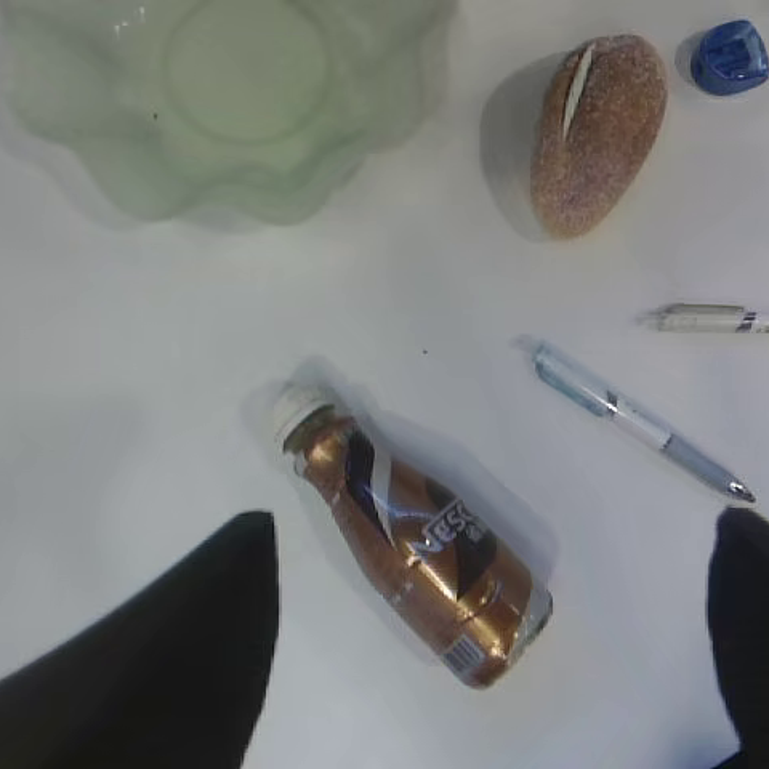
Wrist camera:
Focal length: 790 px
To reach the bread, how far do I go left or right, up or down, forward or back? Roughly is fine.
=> Your fingertips get to the bread if you move the hand 6 centimeters to the right, 5 centimeters up and 31 centimeters forward.
